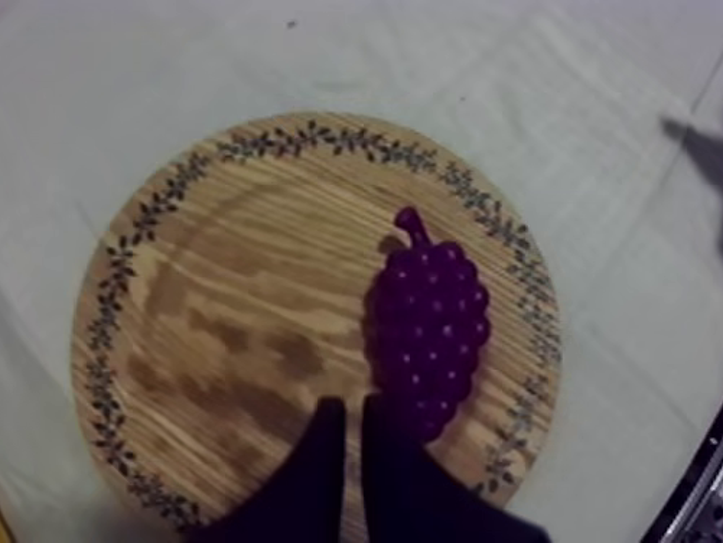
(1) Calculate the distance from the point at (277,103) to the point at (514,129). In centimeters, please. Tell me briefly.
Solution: Approximately 18.1 centimetres.
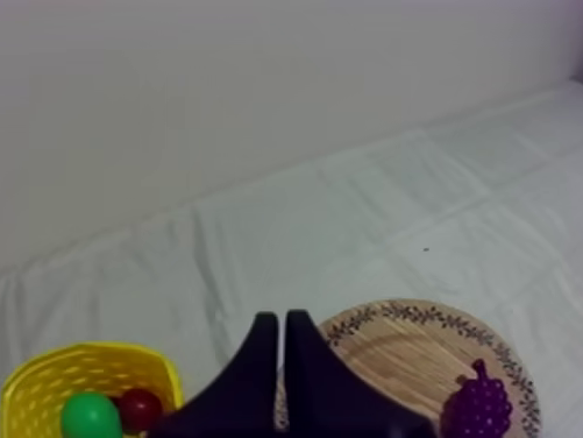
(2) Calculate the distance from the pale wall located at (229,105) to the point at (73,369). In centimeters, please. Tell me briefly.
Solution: Approximately 39.2 centimetres.
